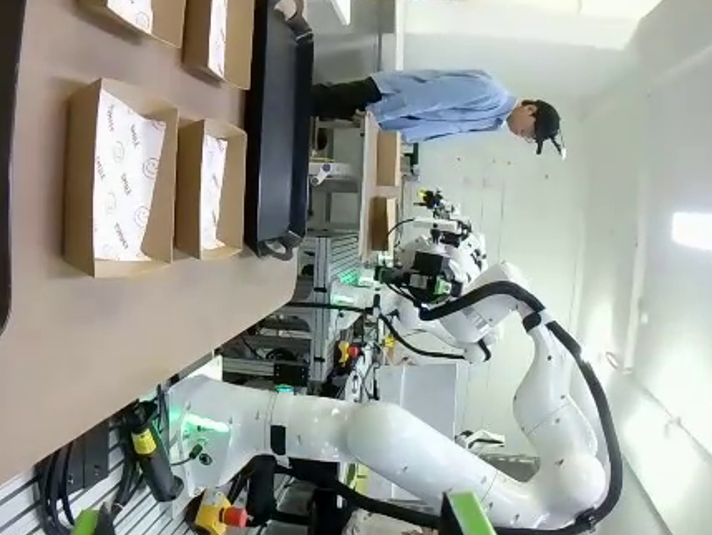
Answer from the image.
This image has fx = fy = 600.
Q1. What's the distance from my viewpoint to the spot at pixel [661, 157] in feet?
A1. 12.5 ft or so.

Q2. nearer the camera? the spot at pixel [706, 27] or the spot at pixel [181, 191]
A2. The spot at pixel [181, 191] is the nearer one.

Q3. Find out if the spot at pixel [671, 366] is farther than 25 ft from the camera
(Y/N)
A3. N

